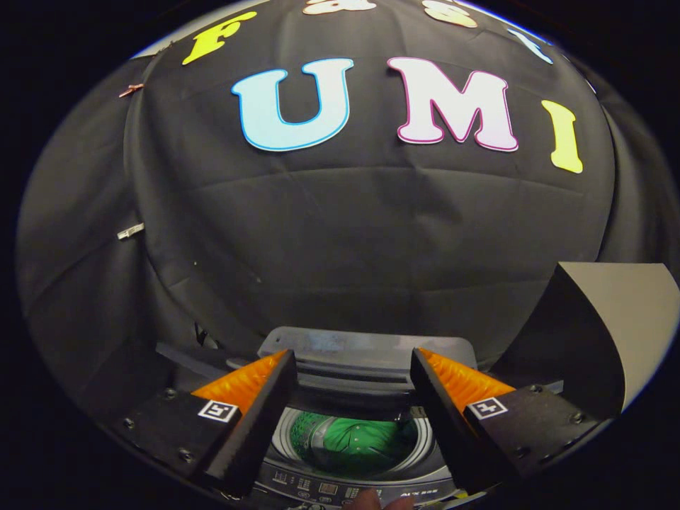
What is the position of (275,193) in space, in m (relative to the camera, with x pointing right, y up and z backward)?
(-0.170, 0.188, -0.578)

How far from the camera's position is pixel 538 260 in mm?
567

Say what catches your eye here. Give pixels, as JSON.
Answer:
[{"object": "washing machine", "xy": [349, 489]}]

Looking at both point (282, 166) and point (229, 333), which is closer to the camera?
point (282, 166)

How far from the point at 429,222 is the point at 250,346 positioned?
0.89 metres

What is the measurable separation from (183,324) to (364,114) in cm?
108.0

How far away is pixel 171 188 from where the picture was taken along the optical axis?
22.94 inches

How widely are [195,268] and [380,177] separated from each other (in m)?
0.71

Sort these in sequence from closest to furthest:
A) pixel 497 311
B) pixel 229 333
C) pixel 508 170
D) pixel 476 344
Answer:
pixel 508 170 → pixel 497 311 → pixel 476 344 → pixel 229 333

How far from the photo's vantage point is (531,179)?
46.6cm

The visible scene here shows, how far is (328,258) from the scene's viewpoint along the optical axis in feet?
2.14

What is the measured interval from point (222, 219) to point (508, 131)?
868 mm

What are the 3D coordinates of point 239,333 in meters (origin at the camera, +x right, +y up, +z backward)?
(-0.428, -0.372, -0.856)

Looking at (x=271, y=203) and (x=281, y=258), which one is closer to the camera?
(x=271, y=203)

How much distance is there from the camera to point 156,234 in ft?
2.07

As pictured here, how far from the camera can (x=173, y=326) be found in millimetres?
752

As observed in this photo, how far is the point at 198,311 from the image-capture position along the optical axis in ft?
2.64

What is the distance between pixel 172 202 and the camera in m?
0.61
